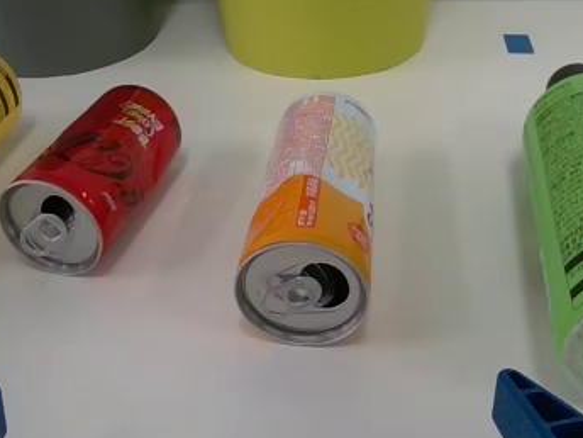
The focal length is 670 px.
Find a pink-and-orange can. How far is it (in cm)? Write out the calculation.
Location: (312, 221)
Edges: (256, 209), (371, 229)
Apparent size = √((371 − 256)² + (229 − 209)²) = 117 px
Physical size ≈ 4.8 cm
Depth = focal length × physical size / apparent size = 670 × 4.8 / 117 = 27.5 cm
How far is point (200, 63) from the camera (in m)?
0.513
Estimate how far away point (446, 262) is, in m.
0.308
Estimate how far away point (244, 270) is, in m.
0.260
